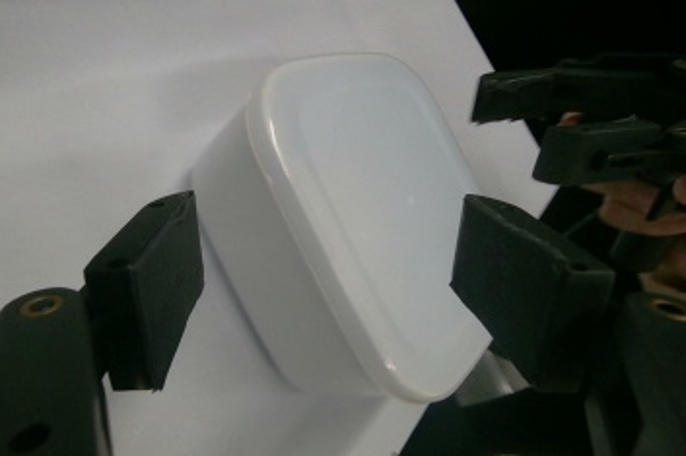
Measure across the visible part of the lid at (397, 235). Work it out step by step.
Actual size ≈ 12.2 cm
Endpoints: (309, 59), (466, 373)
Apparent size = sqrt((466 - 309)^2 + (373 - 59)^2) = 351 px
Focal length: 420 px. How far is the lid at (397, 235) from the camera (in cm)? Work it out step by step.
Depth = focal length * actual size / apparent size = 420 * 12.2 / 351 = 14.6 cm
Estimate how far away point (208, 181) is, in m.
0.16
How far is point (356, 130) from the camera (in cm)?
15.2
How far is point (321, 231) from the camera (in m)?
0.13
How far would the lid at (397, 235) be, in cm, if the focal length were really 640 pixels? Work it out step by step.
Depth = focal length * actual size / apparent size = 640 * 12.2 / 351 = 22.2 cm
